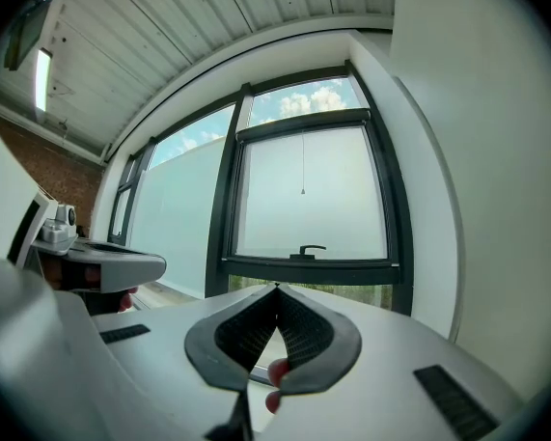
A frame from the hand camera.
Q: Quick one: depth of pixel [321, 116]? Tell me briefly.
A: About 0.707 m from the camera.
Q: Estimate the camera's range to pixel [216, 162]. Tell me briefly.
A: Close to 1.000 m.
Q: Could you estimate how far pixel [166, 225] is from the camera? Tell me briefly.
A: 1.109 m or so.
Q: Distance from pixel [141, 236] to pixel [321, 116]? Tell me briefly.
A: approx 1.998 m
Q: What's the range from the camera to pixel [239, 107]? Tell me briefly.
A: That's 0.938 m.
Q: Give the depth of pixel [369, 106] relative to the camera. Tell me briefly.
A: About 0.613 m.
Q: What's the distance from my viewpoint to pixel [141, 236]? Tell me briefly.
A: I'd estimate 1.275 m.
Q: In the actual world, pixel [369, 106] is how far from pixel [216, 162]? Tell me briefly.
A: roughly 1.078 m
